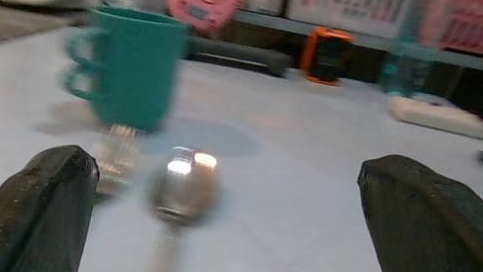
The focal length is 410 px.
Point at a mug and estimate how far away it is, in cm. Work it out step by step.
Location: (132, 32)
Edge pixels: (67, 54), (175, 77)
Apparent size = √((175 − 67)² + (77 − 54)²) = 110 px
True size ≈ 8.5 cm
Depth = focal length × true size ÷ apparent size = 410 × 8.5 ÷ 110 = 31.7 cm
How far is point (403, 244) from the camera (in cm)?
8.2
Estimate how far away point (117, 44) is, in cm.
31.0
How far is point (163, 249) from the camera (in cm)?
21.5
